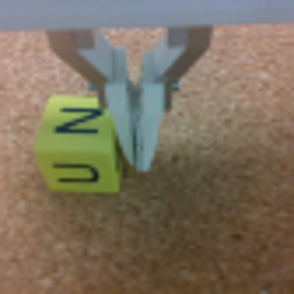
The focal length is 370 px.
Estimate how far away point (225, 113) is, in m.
0.216
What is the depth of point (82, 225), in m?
0.173
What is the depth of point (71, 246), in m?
0.167
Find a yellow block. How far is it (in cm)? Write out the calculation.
Location: (75, 148)
Opposite edges: (78, 99), (78, 190)
Apparent size = 190 − 99 = 91 px
Actual size ≈ 4.4 cm
Depth = focal length × actual size / apparent size = 370 × 4.4 / 91 = 17.9 cm
